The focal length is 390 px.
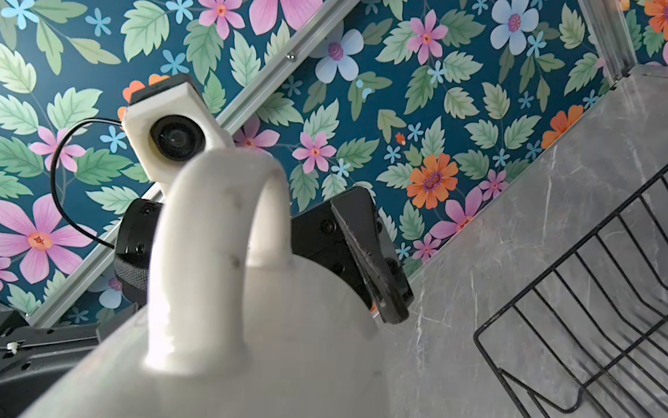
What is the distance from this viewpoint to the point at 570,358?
15.60 inches

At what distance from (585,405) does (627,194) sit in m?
0.275

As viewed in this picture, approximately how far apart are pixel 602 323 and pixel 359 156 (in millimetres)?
433

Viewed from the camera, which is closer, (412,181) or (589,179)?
(589,179)

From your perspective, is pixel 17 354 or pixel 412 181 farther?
pixel 412 181

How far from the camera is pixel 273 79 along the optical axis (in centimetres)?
58.8

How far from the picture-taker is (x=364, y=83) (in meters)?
0.643

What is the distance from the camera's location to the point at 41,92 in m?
0.588

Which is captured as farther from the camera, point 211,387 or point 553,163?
point 553,163

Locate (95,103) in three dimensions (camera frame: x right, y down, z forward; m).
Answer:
(-0.325, -0.133, 0.601)

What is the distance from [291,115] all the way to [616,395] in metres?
0.553

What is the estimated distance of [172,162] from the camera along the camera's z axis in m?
0.191

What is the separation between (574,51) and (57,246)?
0.911 metres

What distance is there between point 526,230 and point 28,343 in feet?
1.948

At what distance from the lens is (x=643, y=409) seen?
313 millimetres

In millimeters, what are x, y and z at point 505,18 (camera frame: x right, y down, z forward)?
(285, -290, 639)

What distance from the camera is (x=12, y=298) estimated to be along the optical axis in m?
0.675

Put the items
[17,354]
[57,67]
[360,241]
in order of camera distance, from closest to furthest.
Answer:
[360,241] < [17,354] < [57,67]

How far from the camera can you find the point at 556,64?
0.676m

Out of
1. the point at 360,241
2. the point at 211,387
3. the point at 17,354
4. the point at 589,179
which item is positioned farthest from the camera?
the point at 589,179

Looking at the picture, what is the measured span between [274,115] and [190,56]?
0.432 ft

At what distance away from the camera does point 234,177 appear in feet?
0.252

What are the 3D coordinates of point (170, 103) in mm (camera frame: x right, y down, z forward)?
(-68, -41, 181)
